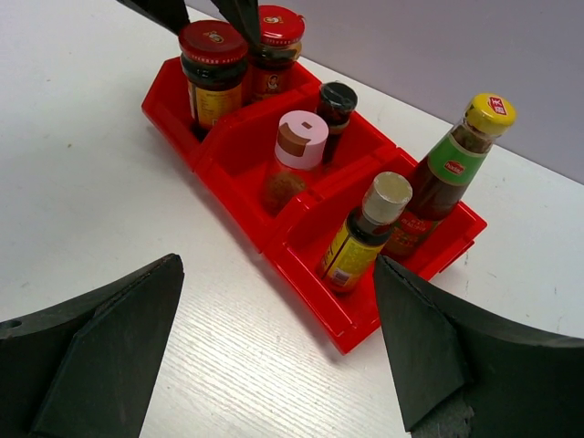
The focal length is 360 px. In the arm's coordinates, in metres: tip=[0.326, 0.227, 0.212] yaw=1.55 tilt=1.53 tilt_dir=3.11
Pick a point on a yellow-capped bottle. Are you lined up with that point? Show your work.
Yellow-capped bottle: at (443, 175)
Spot straight below the gripper: (252, 378)
Error right in the image ≈ 0.138 m
Error up in the image ≈ 0.129 m
Image right, in the arm's axes = (cos(yaw), sin(yaw)) = (cos(1.55), sin(1.55)) = (0.021, 1.000)
Image up, in the arm's axes = (-sin(yaw), cos(yaw)) = (-1.000, 0.021)
Move = error right × image right + error up × image up = 0.138 × (0.021, 1.000) + 0.129 × (-1.000, 0.021) = (-0.126, 0.141) m
New position = tip + move = (0.326, 0.227) + (-0.126, 0.141) = (0.200, 0.368) m
Distance to move = √((-0.126)² + 0.141²) = 0.189 m
Lined up (within 0.02 m)? 0.189 ≥ 0.02, so no
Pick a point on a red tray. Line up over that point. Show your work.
Red tray: at (230, 161)
Spot straight below the gripper: (252, 378)
Error right in the image ≈ -0.041 m
Error up in the image ≈ 0.211 m
Image right, in the arm's axes = (cos(yaw), sin(yaw)) = (cos(1.55), sin(1.55)) = (0.021, 1.000)
Image up, in the arm's axes = (-sin(yaw), cos(yaw)) = (-1.000, 0.021)
Move = error right × image right + error up × image up = -0.041 × (0.021, 1.000) + 0.211 × (-1.000, 0.021) = (-0.212, -0.037) m
New position = tip + move = (0.326, 0.227) + (-0.212, -0.037) = (0.114, 0.190) m
Distance to move = √((-0.212)² + (-0.037)²) = 0.215 m
Lined up to begin with (within 0.02 m)? 0.215 ≥ 0.02, so no
